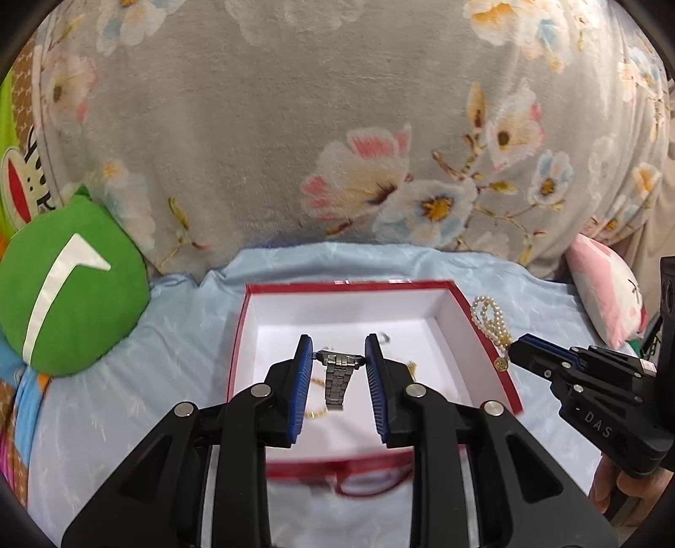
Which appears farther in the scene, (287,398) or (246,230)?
(246,230)

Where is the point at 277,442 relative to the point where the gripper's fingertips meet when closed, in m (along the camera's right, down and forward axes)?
(-0.018, 0.016, -0.066)

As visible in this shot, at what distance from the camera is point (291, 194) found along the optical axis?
406mm

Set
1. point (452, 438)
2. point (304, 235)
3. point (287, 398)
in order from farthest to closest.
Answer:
point (304, 235) > point (287, 398) > point (452, 438)

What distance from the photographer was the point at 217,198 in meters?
0.380

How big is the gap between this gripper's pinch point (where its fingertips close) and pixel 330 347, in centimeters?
26.8

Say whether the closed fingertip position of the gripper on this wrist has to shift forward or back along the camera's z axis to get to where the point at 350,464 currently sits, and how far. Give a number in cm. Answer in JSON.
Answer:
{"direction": "forward", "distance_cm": 6.3}

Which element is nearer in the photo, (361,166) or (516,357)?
(516,357)

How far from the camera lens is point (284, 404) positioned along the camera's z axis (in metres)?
0.075

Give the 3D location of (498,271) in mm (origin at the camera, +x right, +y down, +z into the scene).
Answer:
(382, -6, 532)

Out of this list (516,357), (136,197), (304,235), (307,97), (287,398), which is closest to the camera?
(287,398)

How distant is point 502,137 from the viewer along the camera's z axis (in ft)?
1.166

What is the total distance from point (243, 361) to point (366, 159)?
13.44 inches

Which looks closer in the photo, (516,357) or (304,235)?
(516,357)

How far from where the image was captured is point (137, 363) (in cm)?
30.9

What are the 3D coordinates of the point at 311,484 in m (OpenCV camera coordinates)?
(-0.028, 0.232, 0.216)

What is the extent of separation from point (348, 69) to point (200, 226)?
344mm

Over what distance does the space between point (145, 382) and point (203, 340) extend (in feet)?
0.404

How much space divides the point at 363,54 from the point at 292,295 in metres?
0.360

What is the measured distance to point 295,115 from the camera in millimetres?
308

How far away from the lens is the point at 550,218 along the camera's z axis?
489 mm

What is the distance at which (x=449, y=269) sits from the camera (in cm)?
49.4

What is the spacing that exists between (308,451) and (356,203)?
1.272 feet

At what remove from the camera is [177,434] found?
5.2 centimetres

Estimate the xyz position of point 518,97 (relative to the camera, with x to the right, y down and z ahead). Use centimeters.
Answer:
(32.1, -31.4, 29.4)

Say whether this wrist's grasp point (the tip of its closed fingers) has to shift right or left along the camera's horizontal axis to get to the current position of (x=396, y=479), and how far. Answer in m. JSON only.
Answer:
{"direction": "right", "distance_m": 0.068}

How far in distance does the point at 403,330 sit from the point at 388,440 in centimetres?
37.4
